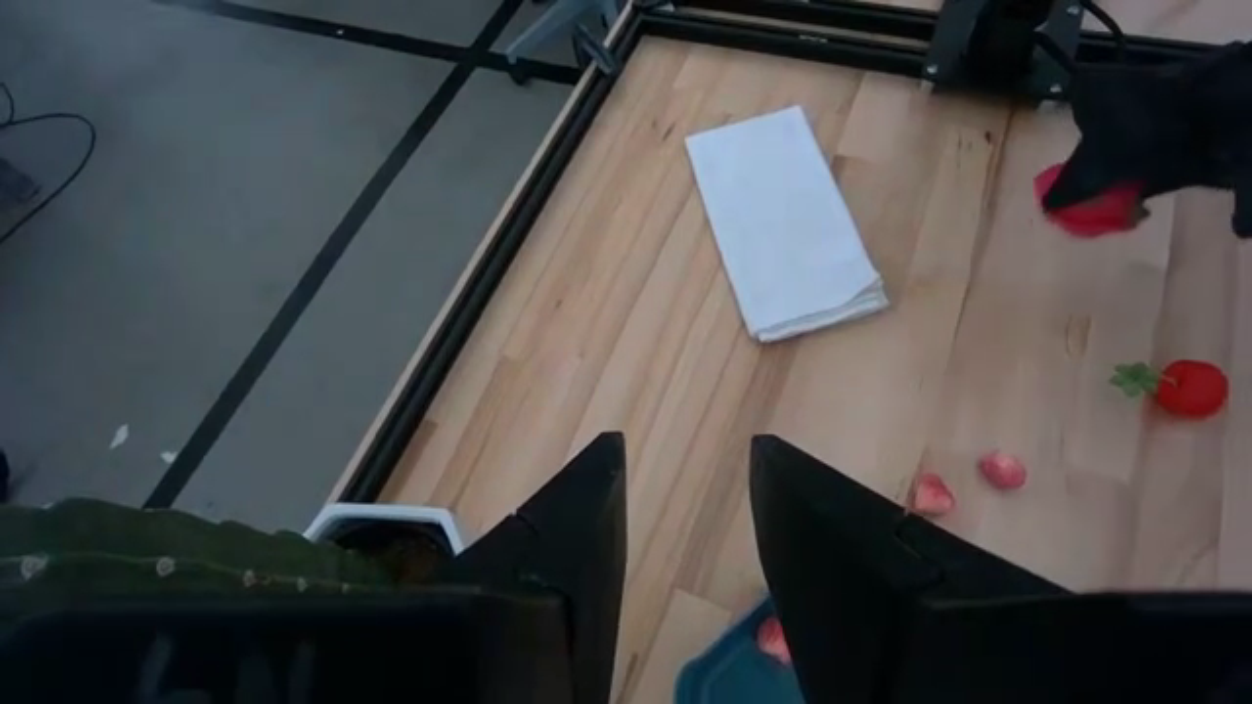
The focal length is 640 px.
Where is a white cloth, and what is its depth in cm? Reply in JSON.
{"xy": [806, 282], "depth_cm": 53.0}
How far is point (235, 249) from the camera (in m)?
1.83
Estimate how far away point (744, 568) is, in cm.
45.0
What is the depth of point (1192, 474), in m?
0.43
